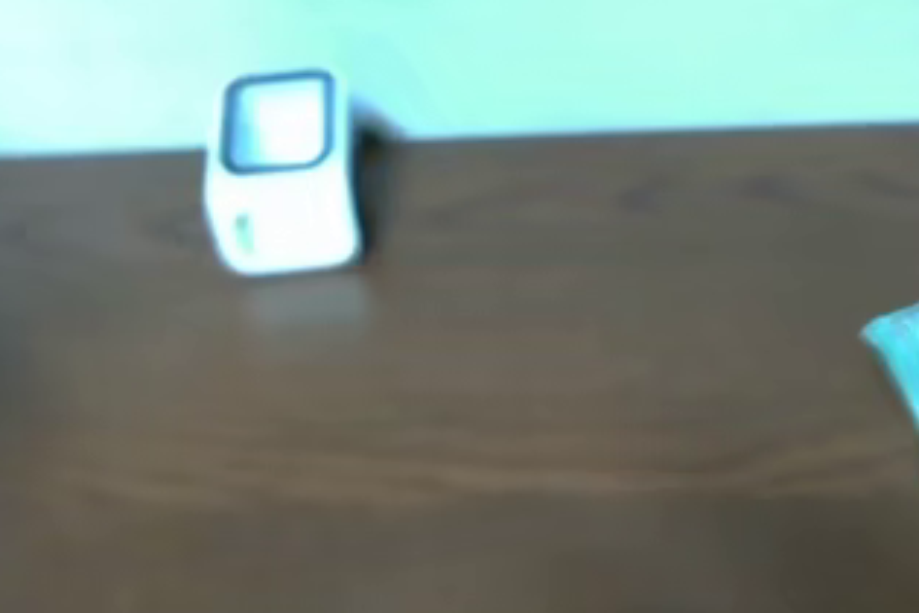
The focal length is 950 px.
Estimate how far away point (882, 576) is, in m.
0.430
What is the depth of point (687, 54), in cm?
67.7
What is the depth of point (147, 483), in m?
0.496
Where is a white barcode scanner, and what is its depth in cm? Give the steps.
Pixel: (278, 167)
Edge pixels: (274, 75), (286, 273)
Size in pixels = √((286 - 274)² + (273 - 75)²) = 198 px
Actual size ≈ 13.3 cm
Depth = focal length × actual size / size in pixels = 950 × 13.3 / 198 = 63.8 cm
